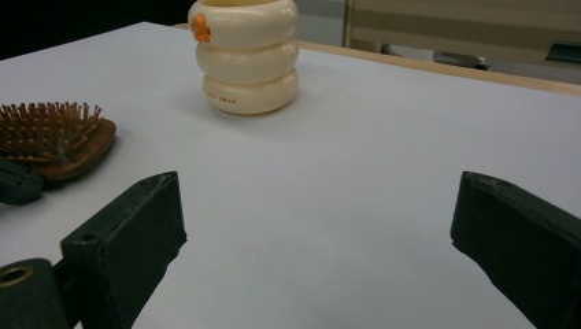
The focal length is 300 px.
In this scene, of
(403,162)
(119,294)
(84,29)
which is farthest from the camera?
(84,29)

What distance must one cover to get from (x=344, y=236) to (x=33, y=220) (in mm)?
208

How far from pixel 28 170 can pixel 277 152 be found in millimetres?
179

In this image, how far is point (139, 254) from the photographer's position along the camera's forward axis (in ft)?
0.228

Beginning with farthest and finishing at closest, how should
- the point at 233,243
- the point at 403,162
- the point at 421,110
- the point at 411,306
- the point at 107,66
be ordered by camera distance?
the point at 107,66, the point at 421,110, the point at 403,162, the point at 233,243, the point at 411,306

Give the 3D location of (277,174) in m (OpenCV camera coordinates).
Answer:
(-0.009, 0.008, 0.229)

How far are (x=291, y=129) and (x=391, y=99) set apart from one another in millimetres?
122

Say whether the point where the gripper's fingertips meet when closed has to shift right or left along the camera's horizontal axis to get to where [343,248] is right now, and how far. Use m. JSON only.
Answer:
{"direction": "right", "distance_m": 0.023}

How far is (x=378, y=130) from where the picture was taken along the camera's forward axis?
0.272 metres

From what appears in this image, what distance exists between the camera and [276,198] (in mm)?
210

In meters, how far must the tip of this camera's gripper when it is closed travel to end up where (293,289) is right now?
0.074

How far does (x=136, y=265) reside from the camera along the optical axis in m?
0.068

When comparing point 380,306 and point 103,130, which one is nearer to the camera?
point 380,306

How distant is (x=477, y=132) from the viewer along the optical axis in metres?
0.264

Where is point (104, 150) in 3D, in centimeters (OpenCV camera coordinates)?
(-15.3, -1.2, 24.5)

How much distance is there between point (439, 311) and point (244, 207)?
12.7 centimetres

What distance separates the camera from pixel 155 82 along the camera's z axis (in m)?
0.376

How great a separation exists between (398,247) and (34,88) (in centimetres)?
46.0

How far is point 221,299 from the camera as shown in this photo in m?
0.153

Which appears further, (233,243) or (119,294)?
(233,243)

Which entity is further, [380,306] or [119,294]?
[380,306]

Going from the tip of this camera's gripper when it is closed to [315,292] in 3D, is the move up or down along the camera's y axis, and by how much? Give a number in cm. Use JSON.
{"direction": "down", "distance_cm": 6.0}

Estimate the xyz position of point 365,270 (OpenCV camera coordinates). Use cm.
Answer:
(4.1, 5.9, 16.3)

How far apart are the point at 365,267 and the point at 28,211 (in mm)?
229

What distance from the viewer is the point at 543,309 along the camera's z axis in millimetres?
67

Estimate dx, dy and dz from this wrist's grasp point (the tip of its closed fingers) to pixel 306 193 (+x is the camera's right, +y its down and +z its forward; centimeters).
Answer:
(0.3, 1.5, 10.0)

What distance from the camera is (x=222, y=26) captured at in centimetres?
24.1
